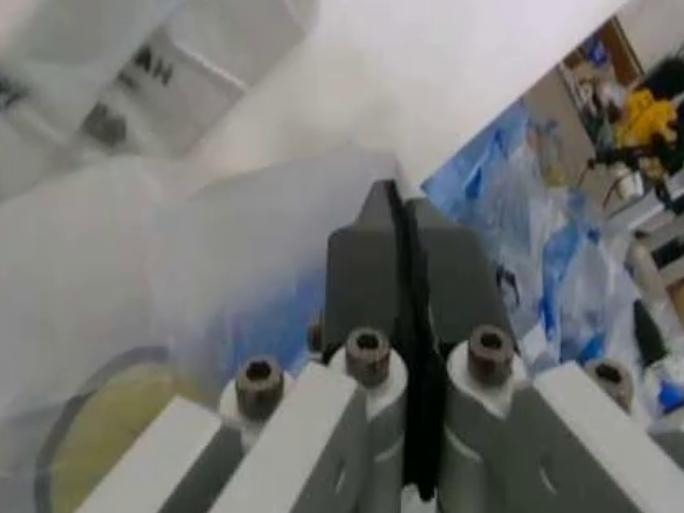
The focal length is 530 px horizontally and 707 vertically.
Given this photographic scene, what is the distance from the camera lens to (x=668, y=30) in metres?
4.037

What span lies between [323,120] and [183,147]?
0.149m

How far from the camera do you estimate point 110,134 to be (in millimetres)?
439

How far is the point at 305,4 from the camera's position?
0.387 m

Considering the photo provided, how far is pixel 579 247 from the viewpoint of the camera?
3.227ft

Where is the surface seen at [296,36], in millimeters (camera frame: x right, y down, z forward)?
(-35, -129, 409)

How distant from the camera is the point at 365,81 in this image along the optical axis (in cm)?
53.0

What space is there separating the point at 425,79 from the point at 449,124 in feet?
0.360

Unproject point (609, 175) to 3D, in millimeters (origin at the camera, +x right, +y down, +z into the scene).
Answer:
(1898, -433, 3689)

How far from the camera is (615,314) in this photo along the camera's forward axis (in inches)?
39.39

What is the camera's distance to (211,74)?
421 mm

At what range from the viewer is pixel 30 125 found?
32.8 centimetres

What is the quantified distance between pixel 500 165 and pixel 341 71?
0.646 m

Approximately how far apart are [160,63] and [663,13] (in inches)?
179.68

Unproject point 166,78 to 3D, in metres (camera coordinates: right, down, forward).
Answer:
(-0.138, -0.106, 0.415)

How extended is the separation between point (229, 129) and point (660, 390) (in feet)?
3.045

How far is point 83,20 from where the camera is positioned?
0.299 meters
